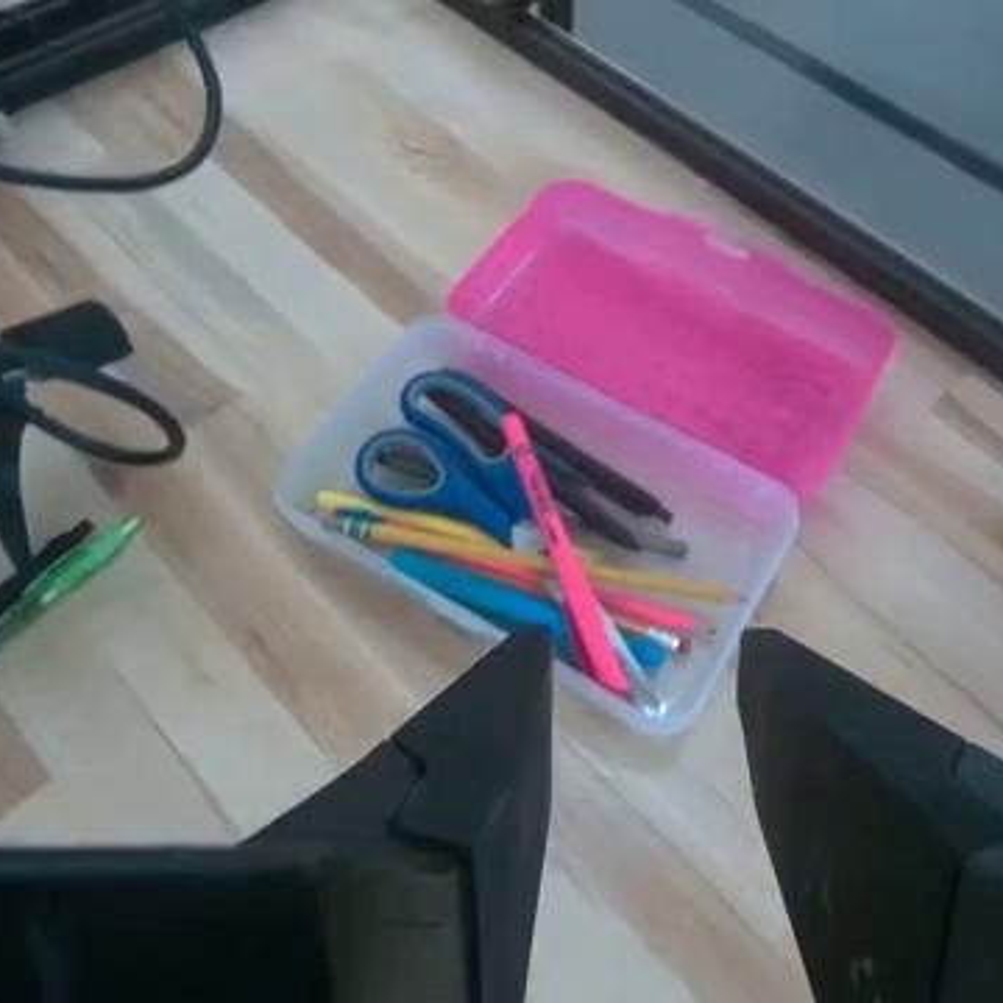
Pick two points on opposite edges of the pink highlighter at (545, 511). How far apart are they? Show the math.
Physical span ≈ 13.8 cm
Edge pixels: (510, 414), (611, 689)
Apparent span = sqrt((611 - 510)^2 + (689 - 414)^2) = 293 px
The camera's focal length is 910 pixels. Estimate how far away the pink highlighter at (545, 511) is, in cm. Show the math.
Distance = focal length * physical span / apparent span = 910 * 13.8 / 293 = 42.9 cm
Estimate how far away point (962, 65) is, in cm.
216.8
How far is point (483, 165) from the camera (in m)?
0.582
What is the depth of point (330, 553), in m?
0.434
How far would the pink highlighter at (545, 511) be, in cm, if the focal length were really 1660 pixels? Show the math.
Distance = focal length * physical span / apparent span = 1660 * 13.8 / 293 = 78.2 cm
